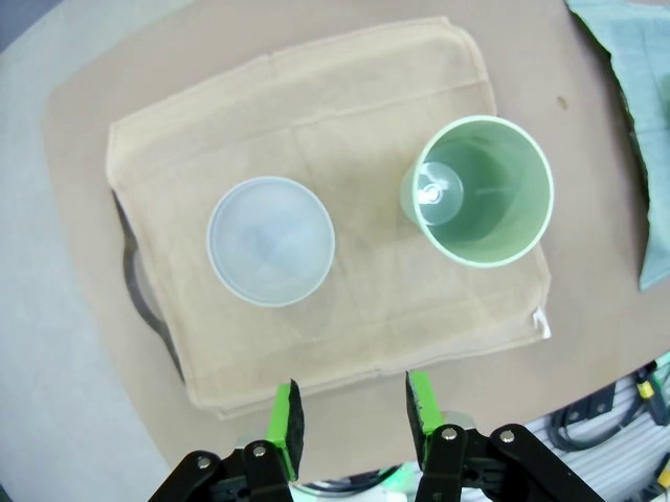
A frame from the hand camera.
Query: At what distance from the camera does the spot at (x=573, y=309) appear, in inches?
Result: 15.4 in, roughly.
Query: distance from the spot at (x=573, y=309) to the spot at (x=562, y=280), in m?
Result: About 0.043 m apart.
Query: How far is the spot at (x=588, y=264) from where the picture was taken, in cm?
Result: About 38.5 cm.
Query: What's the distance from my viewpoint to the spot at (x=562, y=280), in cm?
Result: It's about 38.3 cm away.
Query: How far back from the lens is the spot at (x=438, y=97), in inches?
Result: Its depth is about 13.6 in.
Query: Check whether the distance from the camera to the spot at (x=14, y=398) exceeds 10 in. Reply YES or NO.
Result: YES
